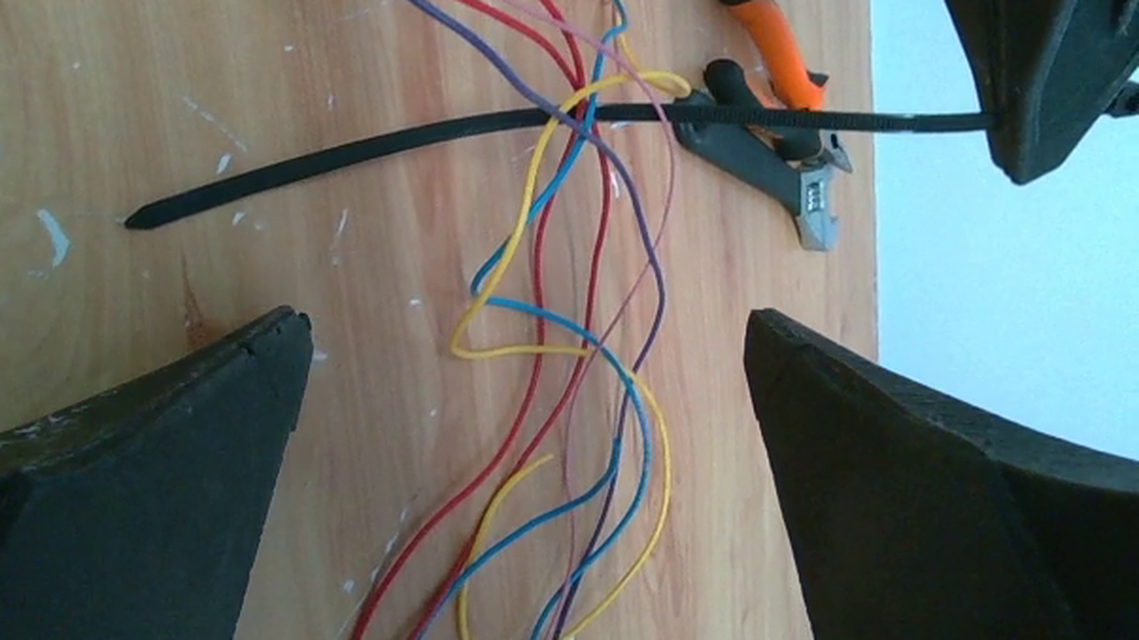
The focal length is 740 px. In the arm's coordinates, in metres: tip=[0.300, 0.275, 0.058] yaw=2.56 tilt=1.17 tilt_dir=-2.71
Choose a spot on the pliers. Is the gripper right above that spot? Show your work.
Pliers: at (788, 165)
Spot straight below the gripper: (373, 313)
Offset right in the image ≈ 0.255 m
Offset up in the image ≈ 0.059 m
Image right, in the arm's axes = (cos(yaw), sin(yaw)) = (cos(2.56), sin(2.56)) = (-0.836, 0.549)
Image up, in the arm's axes = (-sin(yaw), cos(yaw)) = (-0.549, -0.836)
Move = offset right × image right + offset up × image up = 0.255 × (-0.836, 0.549) + 0.059 × (-0.549, -0.836) = (-0.246, 0.091) m
Target = tip + move = (0.300, 0.275) + (-0.246, 0.091) = (0.054, 0.366) m
Length of the move = √((-0.246)² + 0.091²) = 0.262 m
Lined up (within 0.02 m)? 0.262 ≥ 0.02, so no
